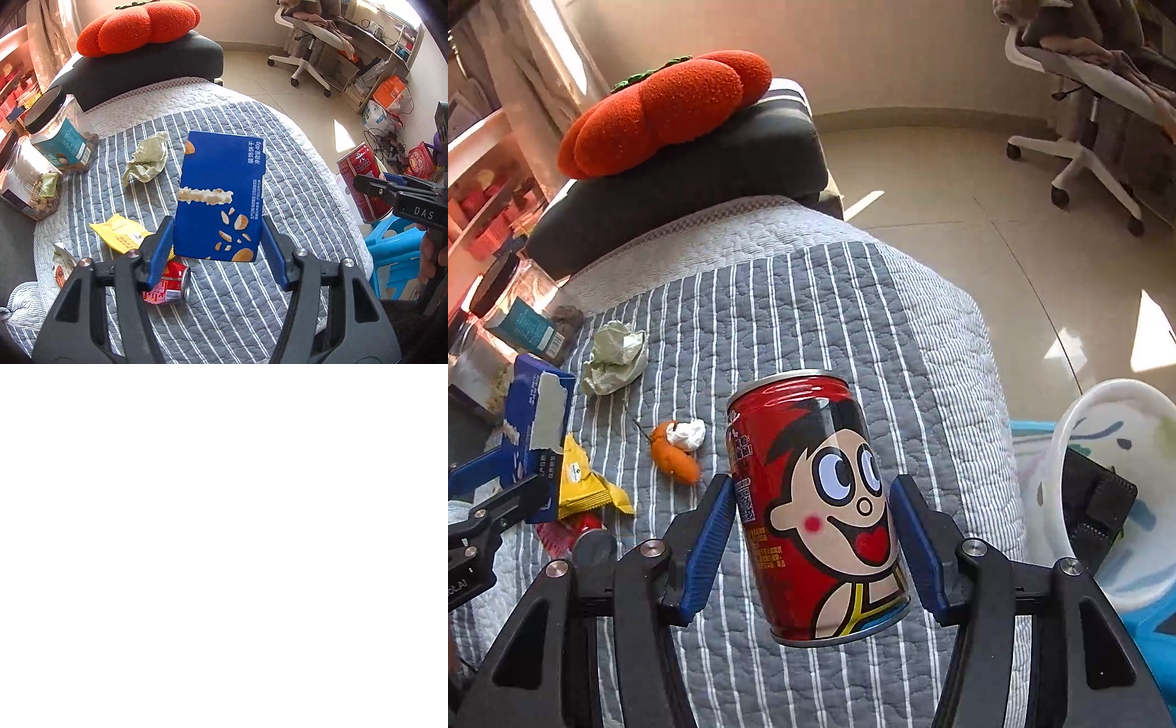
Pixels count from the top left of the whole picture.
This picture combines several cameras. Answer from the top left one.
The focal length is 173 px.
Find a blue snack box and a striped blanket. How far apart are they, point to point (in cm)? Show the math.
Blue snack box: pixel (220, 196), depth ≈ 11.3 cm
Striped blanket: pixel (294, 174), depth ≈ 30.6 cm
Gap across the image ≈ 14.7 cm
Depth gap = 30.6 - 11.3 = 19.3 cm
Total distance = √(gap across the image² + depth gap²) = √(14.7² + 19.3²) = 24.3 cm
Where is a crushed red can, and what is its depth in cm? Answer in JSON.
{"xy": [167, 284], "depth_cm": 17.2}
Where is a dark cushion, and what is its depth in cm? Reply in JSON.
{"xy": [145, 64], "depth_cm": 34.9}
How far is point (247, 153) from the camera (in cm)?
11.8
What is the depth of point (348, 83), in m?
1.008
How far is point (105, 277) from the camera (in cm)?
5.9
